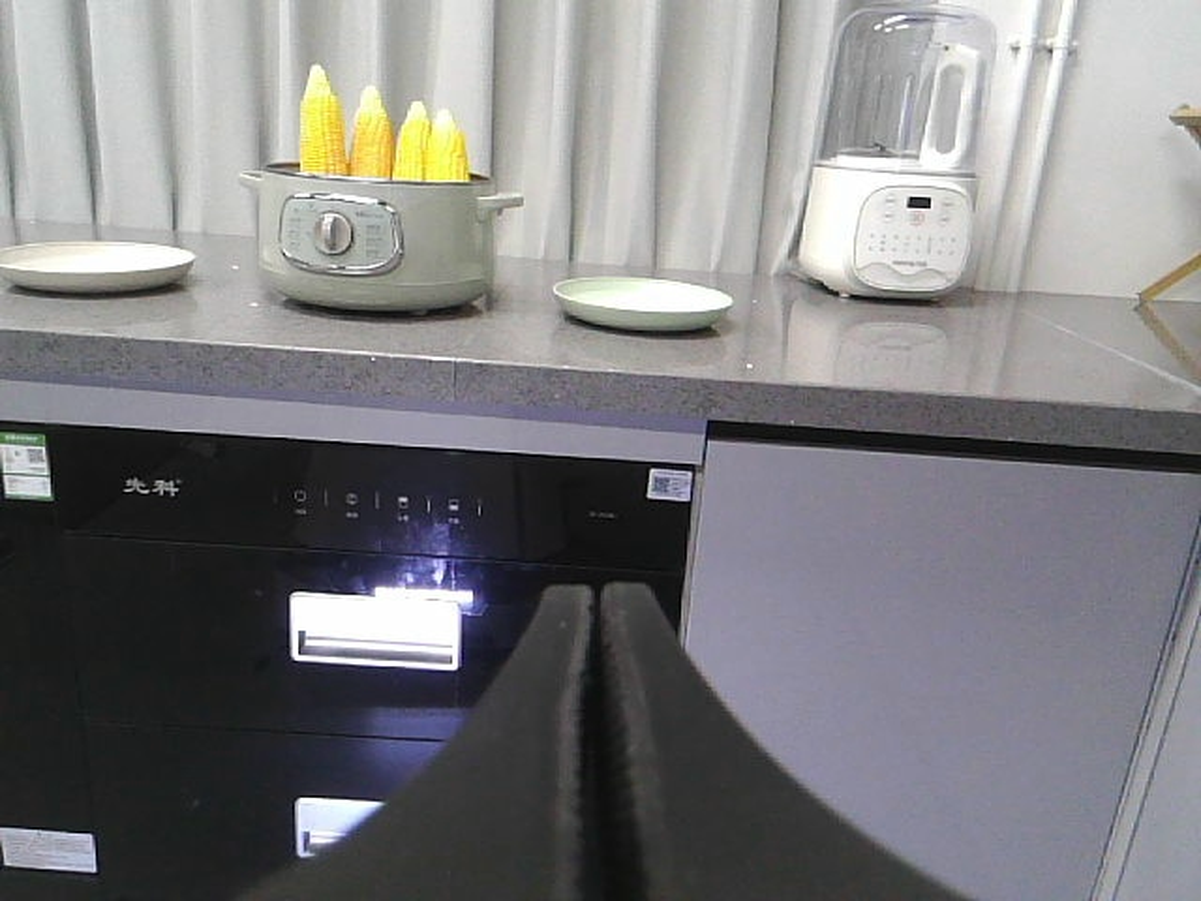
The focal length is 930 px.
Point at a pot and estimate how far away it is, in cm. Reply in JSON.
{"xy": [348, 243], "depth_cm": 89.5}
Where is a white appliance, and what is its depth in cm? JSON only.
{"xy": [890, 207], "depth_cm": 119.5}
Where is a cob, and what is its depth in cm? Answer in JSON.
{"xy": [372, 126], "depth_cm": 105.4}
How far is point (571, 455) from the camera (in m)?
0.862
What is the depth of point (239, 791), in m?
1.004
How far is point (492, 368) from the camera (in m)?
0.821
